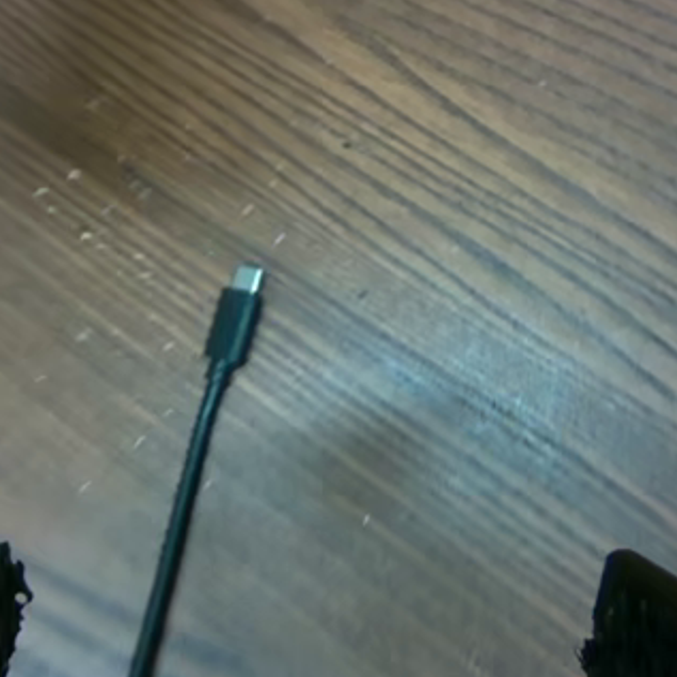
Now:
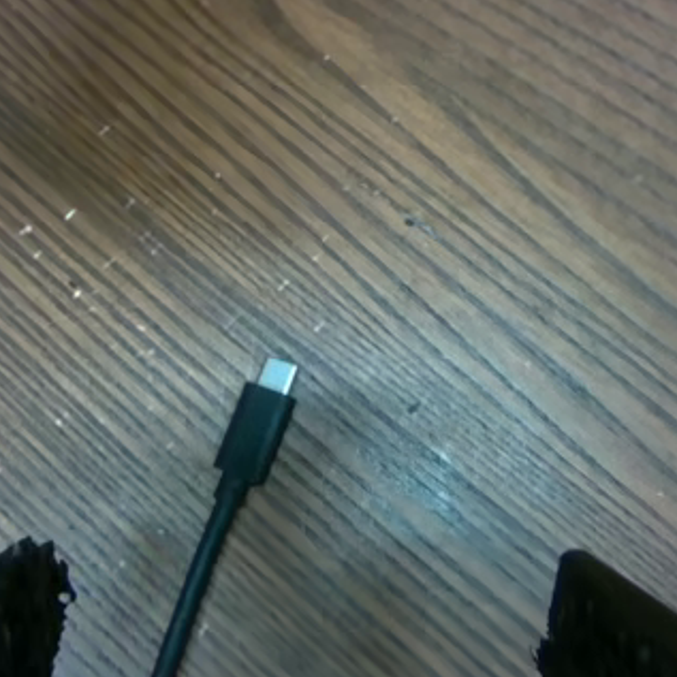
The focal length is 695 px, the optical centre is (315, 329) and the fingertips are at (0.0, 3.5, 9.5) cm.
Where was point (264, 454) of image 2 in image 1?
[241, 342]
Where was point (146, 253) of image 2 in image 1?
[136, 197]
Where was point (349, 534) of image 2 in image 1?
[318, 400]
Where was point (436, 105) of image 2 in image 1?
[363, 45]
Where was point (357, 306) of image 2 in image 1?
[309, 219]
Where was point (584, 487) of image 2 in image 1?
[511, 345]
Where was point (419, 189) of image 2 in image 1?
[353, 116]
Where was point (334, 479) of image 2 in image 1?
[301, 357]
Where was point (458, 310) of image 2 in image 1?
[393, 212]
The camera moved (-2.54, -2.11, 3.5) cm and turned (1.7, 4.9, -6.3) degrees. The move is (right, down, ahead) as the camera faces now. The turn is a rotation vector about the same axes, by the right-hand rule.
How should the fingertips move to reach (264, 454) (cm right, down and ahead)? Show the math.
Match in image 1: (241, 342)
Lens distortion: small
With the camera's turn undone = (241, 342) rotated by (-1.7, -4.9, 6.3) degrees = (178, 351)
Shift in y = 351 - 454 = -103 px
Pixels from centre = 351 - 329 = 22 px
Depth = (focal length * move down - pixels from centre * move ahead) / shift = (695 * (-2.11) - 22 * 3.5) / (-103) = (-1466.45 - 77) / (-103) = -1543.45 / (-103) = 15.0 cm
Right of the camera = (x - centre x) * depth / focal length = (264 - 315) * 15.0 / 695 = -1.1 cm
Down from the camera = (y - centre y) * depth / focal length = (454 - 329) * 15.0 / 695 = 2.7 cm
From the fingertips = (right, down, depth) - fingertips = (-1.1, 2.7, 15.0) - (0.0, 3.5, 9.5) = (-1.1, -0.8, 5.5) cm
Would the fingertips close on that exact spot? no
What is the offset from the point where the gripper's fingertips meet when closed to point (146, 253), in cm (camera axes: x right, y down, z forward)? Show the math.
Match in image 1: (136, 197)
Lens distortion: small
With the camera's turn undone = (136, 197) rotated by (-1.7, -4.9, 6.3) degrees = (87, 193)
Shift in y = 193 - 253 = -60 px
Pixels from centre = 193 - 329 = -136 px
Depth = (focal length * move down - pixels from centre * move ahead) / shift = (695 * (-2.11) - (-136) * 3.5) / (-60) = (-1466.45 - (-476)) / (-60) = -990.45 / (-60) = 16.5 cm
Right of the camera = (x - centre x) * depth / focal length = (146 - 315) * 16.5 / 695 = -4.0 cm
Down from the camera = (y - centre y) * depth / focal length = (253 - 329) * 16.5 / 695 = -1.8 cm
From the fingertips = (right, down, depth) - fingertips = (-4.0, -1.8, 16.5) - (0.0, 3.5, 9.5) = (-4.0, -5.3, 7.0) cm
Would the fingertips close on that exact spot? no
